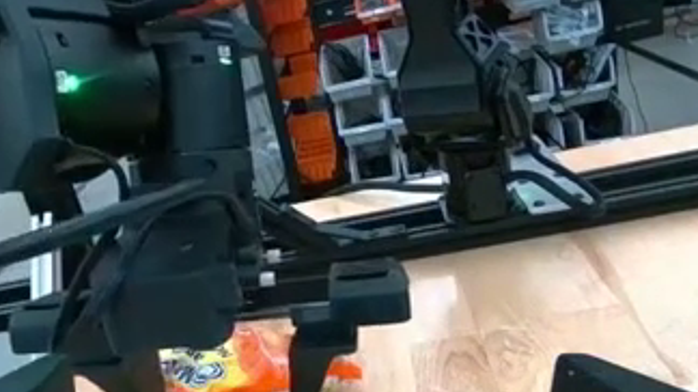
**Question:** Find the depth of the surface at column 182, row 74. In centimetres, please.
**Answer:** Roughly 27.1 cm.

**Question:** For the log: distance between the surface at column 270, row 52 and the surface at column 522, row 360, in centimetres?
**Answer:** Roughly 232.5 cm.

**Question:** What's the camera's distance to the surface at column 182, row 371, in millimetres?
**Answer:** Roughly 402 mm.

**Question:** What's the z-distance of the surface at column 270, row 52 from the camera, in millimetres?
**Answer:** Roughly 2643 mm.

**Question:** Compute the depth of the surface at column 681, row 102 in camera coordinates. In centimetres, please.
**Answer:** Roughly 303.8 cm.

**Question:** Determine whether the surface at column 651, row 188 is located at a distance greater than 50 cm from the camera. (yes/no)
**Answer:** Yes.

